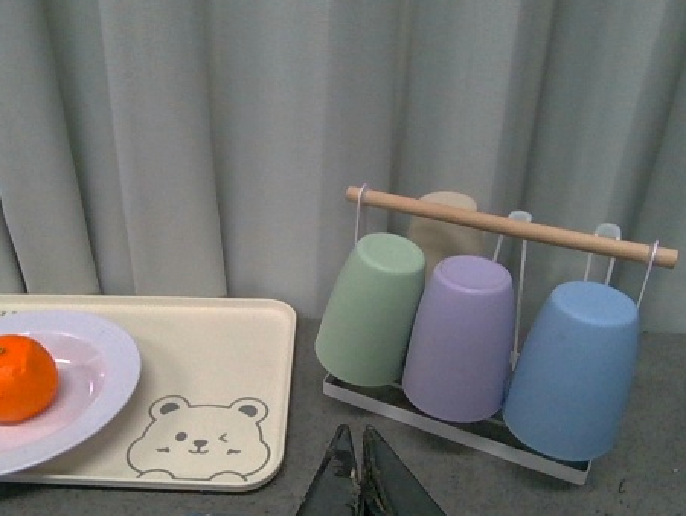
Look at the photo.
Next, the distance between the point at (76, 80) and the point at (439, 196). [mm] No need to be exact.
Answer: I get 366 millimeters.
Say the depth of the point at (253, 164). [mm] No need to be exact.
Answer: That's 618 millimeters.
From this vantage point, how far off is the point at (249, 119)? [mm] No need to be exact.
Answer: Roughly 598 millimeters from the viewpoint.
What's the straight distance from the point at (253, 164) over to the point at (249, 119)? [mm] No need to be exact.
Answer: About 45 millimeters apart.
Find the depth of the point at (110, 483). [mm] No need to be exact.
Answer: Its depth is about 439 millimeters.
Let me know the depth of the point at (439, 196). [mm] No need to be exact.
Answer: 586 millimeters.
